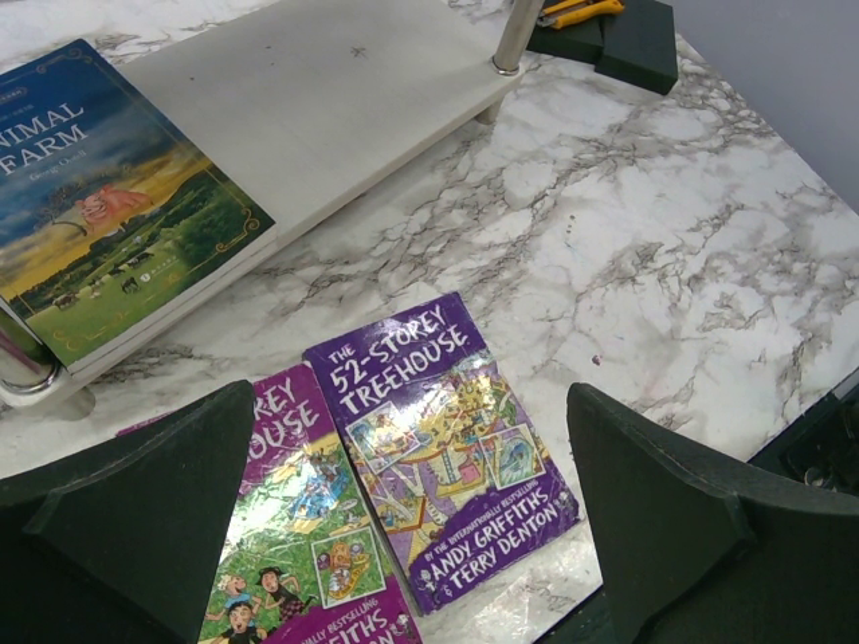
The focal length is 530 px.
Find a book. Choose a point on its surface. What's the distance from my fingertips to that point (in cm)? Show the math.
Where the fingertips would meet: at (410, 395), depth ≈ 14.9 cm
Book: at (466, 489), depth ≈ 36.3 cm
Forward = object depth − fingertip depth = 36.3 − 14.9 = 21.4 cm
Right of the fingertips ≈ 2.9 cm
Down from the fingertips ≈ 9.2 cm
Distance = √(forward² + right² + down²) = √(21.4² + 2.9² + 9.2²) = 23.5 cm
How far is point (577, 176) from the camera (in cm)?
55.8
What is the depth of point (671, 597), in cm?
8.6
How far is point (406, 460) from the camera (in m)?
0.363
